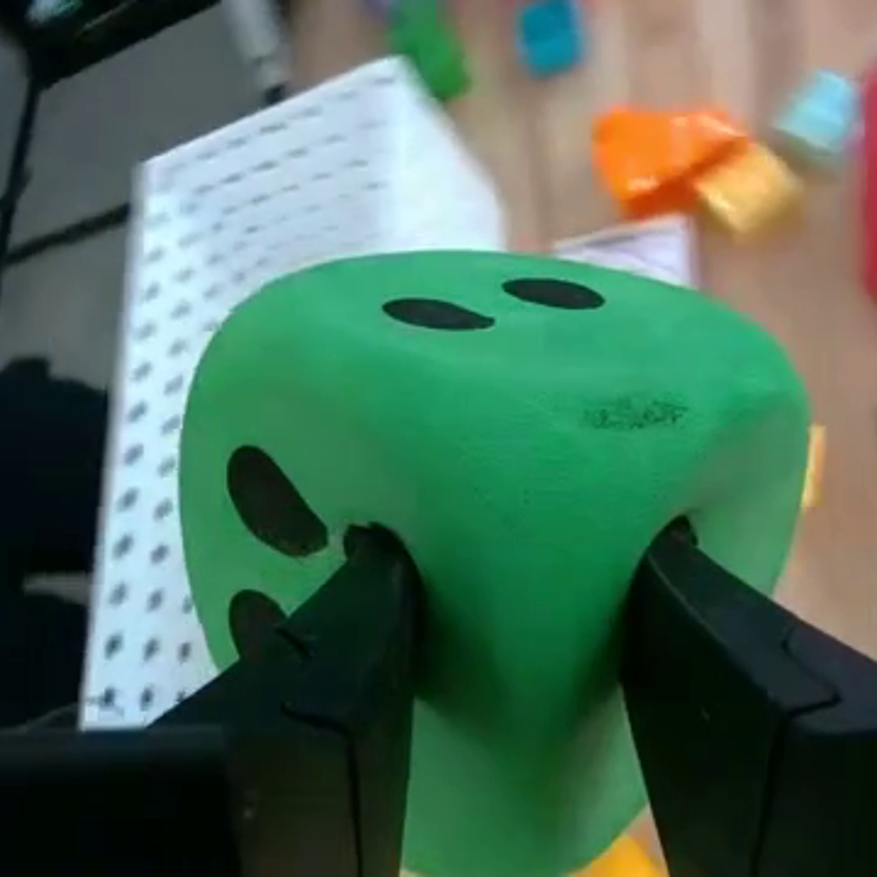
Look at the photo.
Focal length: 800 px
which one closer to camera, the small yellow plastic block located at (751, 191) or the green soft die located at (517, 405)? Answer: the green soft die
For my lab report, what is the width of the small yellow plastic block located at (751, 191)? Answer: 3.7 cm
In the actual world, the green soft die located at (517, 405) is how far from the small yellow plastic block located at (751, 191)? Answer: 31.7 cm
